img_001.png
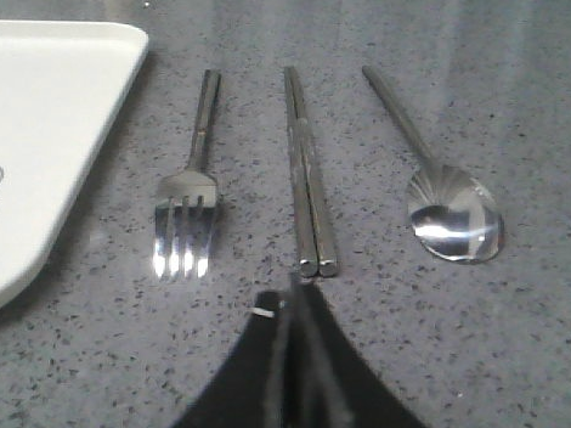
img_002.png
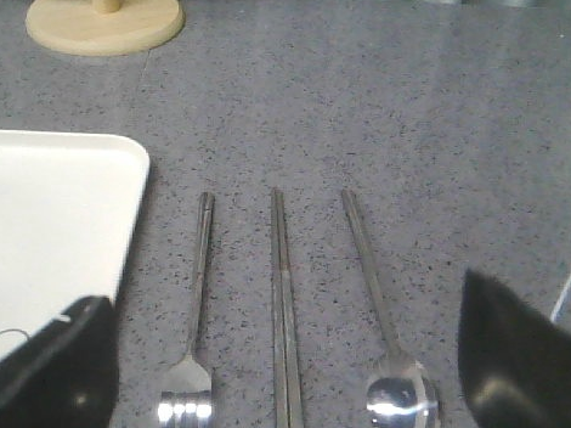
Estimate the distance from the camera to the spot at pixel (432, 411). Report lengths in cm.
30.4
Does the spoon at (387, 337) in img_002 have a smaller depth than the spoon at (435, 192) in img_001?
No.
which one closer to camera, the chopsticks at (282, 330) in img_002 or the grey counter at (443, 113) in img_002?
chopsticks
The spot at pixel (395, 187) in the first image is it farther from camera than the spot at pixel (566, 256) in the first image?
Yes.
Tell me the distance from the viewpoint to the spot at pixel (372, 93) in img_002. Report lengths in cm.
51.8
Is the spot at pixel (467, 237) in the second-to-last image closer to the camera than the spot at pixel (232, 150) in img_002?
Yes.
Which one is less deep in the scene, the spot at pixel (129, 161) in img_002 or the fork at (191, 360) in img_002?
fork at (191, 360) in img_002
